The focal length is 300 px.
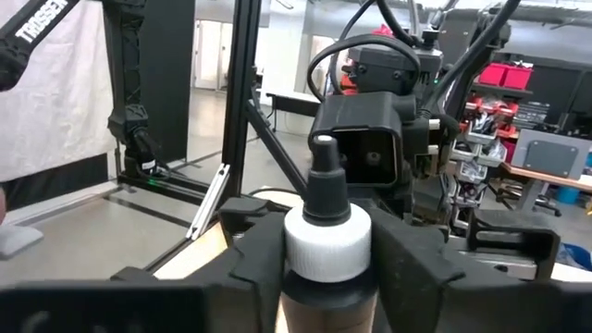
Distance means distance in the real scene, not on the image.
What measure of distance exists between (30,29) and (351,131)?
582mm

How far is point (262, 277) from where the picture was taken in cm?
6.6

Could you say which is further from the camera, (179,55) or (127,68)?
(179,55)

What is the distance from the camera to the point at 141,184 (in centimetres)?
67.0

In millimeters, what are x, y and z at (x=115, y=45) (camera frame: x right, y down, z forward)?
(-367, -247, 602)

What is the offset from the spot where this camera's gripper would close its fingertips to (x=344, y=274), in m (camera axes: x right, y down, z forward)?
(0.002, 0.011, -0.026)

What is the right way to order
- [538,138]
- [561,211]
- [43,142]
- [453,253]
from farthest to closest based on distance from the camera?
[561,211]
[43,142]
[538,138]
[453,253]

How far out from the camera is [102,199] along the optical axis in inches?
89.56

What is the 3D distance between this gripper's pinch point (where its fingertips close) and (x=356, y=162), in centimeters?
7.1

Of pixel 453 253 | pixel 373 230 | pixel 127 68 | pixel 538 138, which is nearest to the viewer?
pixel 453 253

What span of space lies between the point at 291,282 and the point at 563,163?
223.2 cm

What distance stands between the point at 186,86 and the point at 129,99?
2.596 meters

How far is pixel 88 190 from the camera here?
7.540 ft

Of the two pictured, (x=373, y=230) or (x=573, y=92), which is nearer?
(x=373, y=230)

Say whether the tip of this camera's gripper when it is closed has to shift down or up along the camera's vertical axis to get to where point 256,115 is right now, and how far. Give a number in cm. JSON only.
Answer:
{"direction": "up", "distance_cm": 11.4}

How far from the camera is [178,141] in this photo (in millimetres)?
3106

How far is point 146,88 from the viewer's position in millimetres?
2562

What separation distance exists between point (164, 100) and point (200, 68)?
1.711 metres

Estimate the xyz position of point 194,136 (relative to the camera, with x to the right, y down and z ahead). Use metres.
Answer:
(-1.220, -0.379, 3.576)

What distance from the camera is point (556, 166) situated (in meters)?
1.729

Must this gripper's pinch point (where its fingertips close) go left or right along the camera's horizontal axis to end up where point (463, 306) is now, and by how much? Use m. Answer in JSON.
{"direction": "right", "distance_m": 0.019}

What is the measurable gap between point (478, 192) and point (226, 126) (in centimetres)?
186.1

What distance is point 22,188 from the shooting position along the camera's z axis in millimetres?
1881

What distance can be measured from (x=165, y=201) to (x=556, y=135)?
265.8 centimetres

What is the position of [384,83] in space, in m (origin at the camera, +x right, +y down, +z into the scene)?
(0.060, -0.059, 0.208)

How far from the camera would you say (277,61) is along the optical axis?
479.4 cm

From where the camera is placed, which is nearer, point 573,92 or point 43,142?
point 43,142
